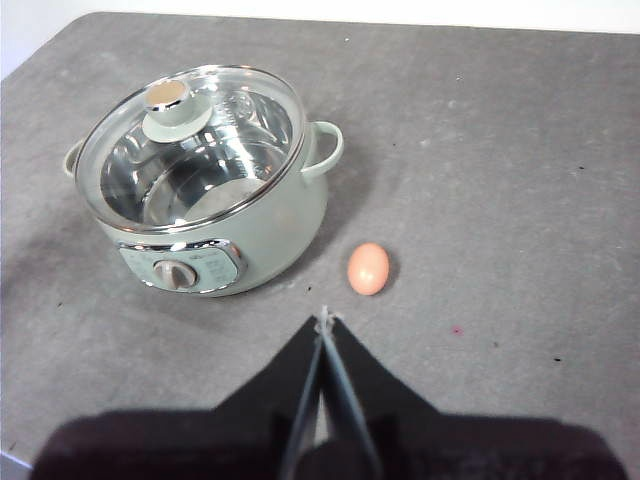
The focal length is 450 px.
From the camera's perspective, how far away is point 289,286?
0.490m

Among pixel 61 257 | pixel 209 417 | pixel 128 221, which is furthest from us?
pixel 61 257

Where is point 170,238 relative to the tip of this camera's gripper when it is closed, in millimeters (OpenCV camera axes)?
(-136, -26, 257)

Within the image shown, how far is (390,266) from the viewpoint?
0.484 meters

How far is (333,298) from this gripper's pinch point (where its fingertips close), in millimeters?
342

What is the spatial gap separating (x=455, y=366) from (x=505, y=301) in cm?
8.3

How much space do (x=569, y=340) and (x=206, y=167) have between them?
0.420m

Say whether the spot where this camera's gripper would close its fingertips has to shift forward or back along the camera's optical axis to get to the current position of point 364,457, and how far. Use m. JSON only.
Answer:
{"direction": "back", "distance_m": 0.057}

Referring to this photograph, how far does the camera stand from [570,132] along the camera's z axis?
54.7 cm

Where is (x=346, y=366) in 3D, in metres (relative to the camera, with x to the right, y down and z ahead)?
(0.004, 0.027, 0.097)

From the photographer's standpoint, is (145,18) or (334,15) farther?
(145,18)

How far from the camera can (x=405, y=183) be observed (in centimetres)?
54.6

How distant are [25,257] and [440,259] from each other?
0.515m

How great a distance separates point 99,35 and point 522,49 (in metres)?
0.777

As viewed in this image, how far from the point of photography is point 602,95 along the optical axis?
0.573 metres

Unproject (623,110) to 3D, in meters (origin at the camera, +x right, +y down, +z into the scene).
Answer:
(0.361, -0.157, 0.553)

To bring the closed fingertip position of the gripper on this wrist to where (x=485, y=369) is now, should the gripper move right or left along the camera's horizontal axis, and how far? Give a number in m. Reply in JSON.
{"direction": "right", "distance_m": 0.141}

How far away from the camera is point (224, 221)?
1.276ft

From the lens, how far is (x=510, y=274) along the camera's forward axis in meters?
0.453

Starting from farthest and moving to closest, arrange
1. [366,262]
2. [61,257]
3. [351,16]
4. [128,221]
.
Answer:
[351,16] → [61,257] → [366,262] → [128,221]

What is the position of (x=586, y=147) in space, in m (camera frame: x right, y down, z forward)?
(0.301, -0.107, 0.529)

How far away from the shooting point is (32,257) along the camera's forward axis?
22.66 inches

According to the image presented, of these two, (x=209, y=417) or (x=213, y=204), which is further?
(x=213, y=204)

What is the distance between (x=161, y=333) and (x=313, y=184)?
0.746 ft

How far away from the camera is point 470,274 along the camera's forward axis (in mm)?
461

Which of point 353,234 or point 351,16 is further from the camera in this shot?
point 351,16

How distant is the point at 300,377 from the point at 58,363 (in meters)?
0.491
